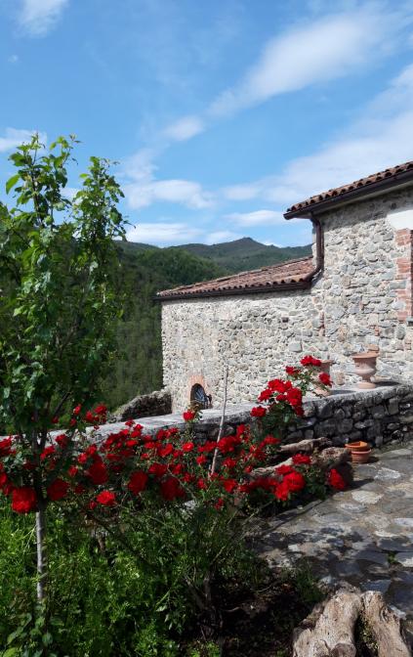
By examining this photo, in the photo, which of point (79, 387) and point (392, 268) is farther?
point (392, 268)

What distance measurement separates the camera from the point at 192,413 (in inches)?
139

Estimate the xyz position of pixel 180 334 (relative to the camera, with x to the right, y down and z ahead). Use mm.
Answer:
(-743, 179, 13086)

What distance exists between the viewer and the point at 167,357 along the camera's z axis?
46.9ft

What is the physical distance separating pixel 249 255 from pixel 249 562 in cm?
6647

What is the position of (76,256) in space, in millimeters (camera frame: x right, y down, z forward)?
(-675, -373, 2412)

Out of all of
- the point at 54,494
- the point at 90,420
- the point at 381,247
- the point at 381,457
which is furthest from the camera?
the point at 381,247

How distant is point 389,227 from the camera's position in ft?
22.6

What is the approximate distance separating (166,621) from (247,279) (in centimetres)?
904

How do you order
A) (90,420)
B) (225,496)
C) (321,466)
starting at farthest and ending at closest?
1. (321,466)
2. (90,420)
3. (225,496)

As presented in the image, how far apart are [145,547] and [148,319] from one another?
25.7 meters

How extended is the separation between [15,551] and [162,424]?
189cm

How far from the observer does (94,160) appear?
237 centimetres

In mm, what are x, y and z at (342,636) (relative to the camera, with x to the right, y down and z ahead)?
(608, 1379, 2078)

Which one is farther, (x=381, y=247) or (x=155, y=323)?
(x=155, y=323)

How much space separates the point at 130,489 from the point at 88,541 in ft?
2.41

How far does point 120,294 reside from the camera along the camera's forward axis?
254cm

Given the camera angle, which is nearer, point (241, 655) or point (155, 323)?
point (241, 655)

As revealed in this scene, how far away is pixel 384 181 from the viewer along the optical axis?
255 inches

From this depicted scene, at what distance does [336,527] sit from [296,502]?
22.2 inches

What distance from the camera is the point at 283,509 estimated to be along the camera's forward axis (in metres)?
4.22

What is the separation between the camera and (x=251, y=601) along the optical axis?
8.86ft

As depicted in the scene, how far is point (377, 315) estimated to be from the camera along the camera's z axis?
7180 mm
